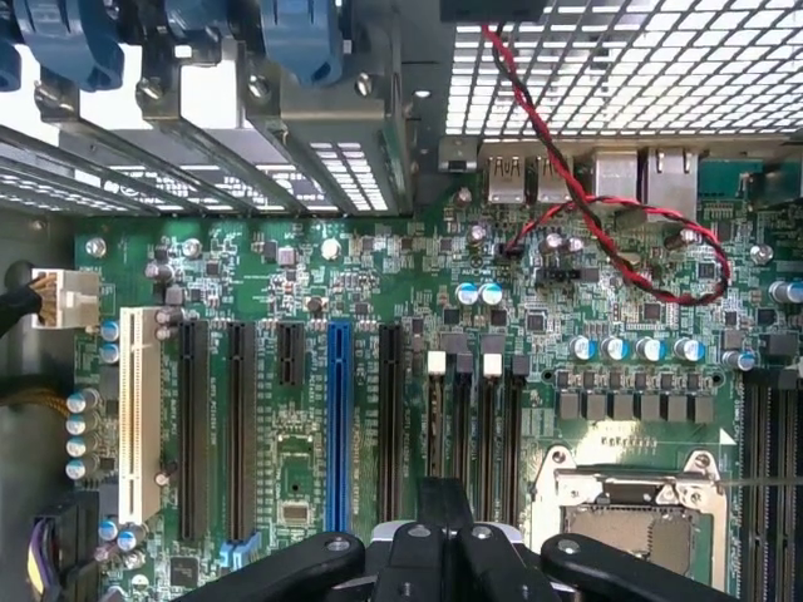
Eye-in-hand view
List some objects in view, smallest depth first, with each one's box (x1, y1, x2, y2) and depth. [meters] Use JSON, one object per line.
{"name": "red black twisted cable", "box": [482, 24, 730, 306], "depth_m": 0.086}
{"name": "green motherboard", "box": [75, 161, 803, 602], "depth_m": 0.204}

